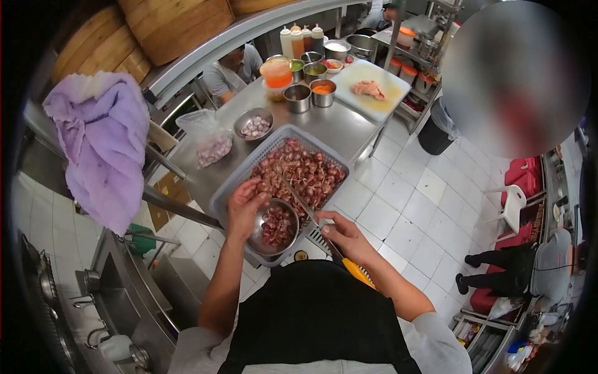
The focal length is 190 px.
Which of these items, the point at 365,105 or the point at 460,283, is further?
the point at 460,283

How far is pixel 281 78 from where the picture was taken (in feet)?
2.32

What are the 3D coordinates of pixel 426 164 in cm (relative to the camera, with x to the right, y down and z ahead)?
(116.4, -30.8, 151.2)

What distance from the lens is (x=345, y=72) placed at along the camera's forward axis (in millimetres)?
835

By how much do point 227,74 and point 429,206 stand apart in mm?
1820

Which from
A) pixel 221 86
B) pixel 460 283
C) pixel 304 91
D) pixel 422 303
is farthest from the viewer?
pixel 460 283

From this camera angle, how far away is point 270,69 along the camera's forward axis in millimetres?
675

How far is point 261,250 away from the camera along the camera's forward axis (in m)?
0.56

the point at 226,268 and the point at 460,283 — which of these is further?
the point at 460,283

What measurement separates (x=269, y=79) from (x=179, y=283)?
4.286ft

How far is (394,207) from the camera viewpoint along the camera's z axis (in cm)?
145.8

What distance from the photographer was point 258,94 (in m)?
0.86

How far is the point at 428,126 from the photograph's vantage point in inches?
55.02

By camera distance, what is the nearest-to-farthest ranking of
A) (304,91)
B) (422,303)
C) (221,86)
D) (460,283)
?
(422,303) → (304,91) → (221,86) → (460,283)

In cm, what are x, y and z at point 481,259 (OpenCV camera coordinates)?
(166.5, 58.2, 110.7)

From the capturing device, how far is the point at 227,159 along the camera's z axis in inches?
29.71

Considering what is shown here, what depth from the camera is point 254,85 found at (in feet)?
2.79

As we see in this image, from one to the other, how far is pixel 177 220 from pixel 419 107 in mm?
2491

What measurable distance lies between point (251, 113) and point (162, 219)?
1531 mm

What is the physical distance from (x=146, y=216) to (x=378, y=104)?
7.150ft

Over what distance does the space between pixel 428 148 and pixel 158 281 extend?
8.304 feet

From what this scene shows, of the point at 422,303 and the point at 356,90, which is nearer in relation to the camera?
the point at 422,303

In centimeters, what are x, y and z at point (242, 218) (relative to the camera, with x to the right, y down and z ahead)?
(-13.6, 4.8, 41.7)
